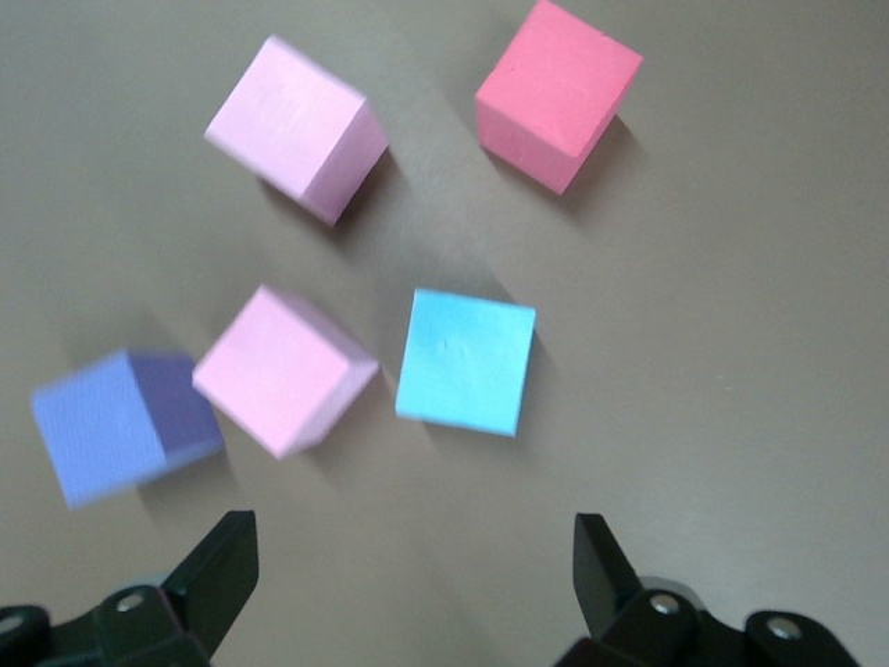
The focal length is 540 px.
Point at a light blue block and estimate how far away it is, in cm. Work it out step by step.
Location: (466, 363)
Edge pixels: (454, 426), (477, 297)
Size in the image = √((477 - 454)² + (426 - 297)²) = 131 px
Actual size ≈ 6.3 cm
Depth = focal length × actual size / size in the image = 540 × 6.3 / 131 = 26.0 cm
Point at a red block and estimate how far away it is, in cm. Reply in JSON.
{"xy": [559, 93], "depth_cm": 26.0}
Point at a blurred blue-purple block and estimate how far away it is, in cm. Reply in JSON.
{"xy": [122, 425], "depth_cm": 27.6}
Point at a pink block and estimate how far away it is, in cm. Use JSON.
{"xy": [282, 368], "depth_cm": 27.0}
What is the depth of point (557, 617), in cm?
31.1
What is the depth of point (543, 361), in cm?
31.6
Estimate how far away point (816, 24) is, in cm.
30.6
